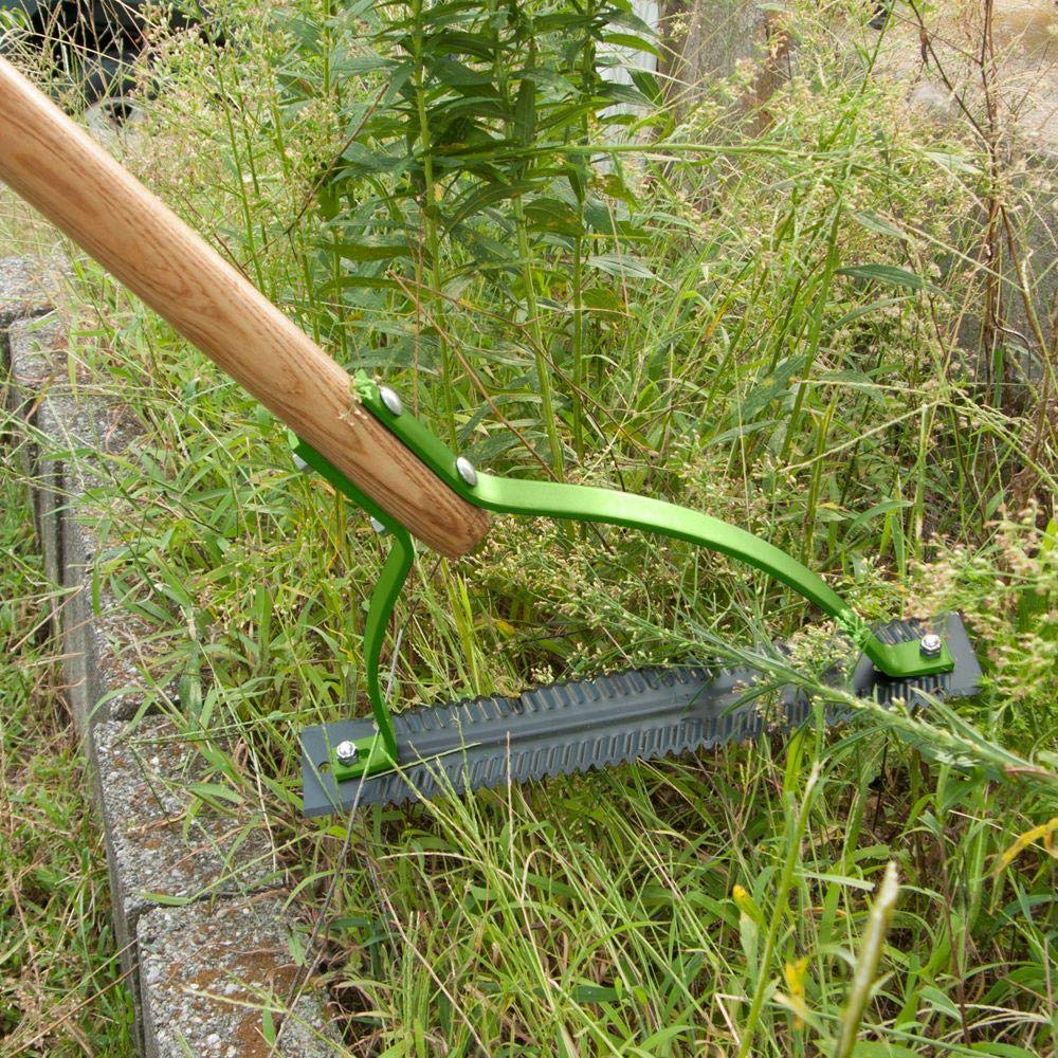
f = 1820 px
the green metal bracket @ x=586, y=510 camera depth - 93.3 centimeters
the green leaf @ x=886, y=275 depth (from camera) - 103.4 centimeters
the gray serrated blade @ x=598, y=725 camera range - 100.0 centimeters
